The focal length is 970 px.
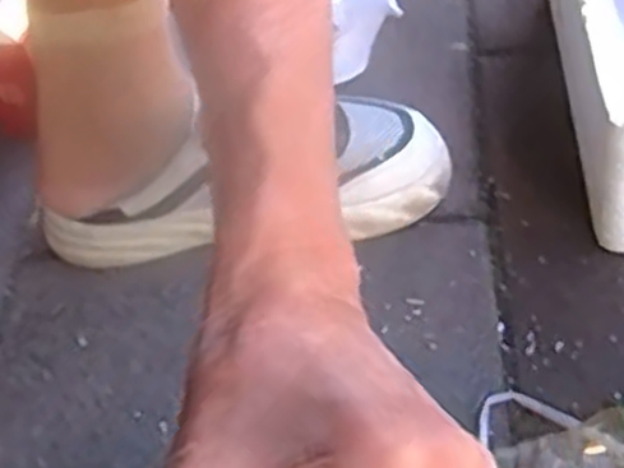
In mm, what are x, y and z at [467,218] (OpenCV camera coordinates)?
(100, -10, 609)

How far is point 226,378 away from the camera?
272mm

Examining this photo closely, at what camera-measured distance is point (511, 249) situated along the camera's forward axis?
58.7cm

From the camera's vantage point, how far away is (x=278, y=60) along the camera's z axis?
12.64 inches

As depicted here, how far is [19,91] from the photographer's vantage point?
2.262ft

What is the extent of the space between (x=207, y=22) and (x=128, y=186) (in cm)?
27.5

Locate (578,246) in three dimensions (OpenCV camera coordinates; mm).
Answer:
(165, 8, 583)

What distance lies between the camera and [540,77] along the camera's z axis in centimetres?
67.7

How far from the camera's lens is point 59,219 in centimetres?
62.0

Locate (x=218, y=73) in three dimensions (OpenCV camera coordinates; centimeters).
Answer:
(-3.0, -5.4, 32.5)

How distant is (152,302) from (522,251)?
8.98 inches

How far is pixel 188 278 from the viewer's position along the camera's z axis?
2.062ft

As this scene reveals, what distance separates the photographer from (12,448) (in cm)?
57.1

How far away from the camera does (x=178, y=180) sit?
58.6 centimetres
